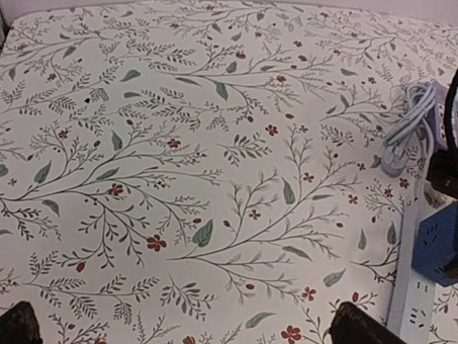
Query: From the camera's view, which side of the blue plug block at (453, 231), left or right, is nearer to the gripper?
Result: left
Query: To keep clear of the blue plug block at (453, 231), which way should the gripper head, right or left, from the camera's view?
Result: left
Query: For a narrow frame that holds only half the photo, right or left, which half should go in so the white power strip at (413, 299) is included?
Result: right
